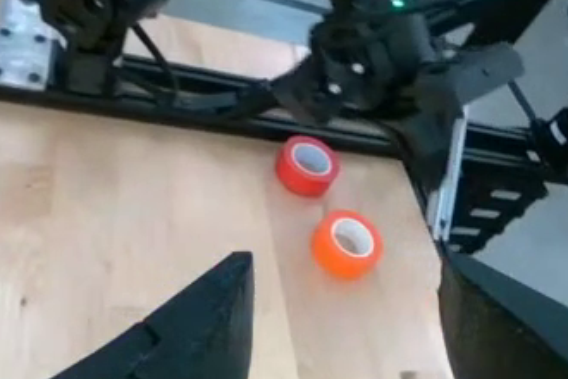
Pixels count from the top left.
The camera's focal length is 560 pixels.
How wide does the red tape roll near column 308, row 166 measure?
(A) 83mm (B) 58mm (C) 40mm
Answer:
(B) 58mm
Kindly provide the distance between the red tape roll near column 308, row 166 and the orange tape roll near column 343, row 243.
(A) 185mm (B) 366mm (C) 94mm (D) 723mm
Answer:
(C) 94mm
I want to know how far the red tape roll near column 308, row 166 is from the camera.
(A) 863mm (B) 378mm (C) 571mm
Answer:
(C) 571mm
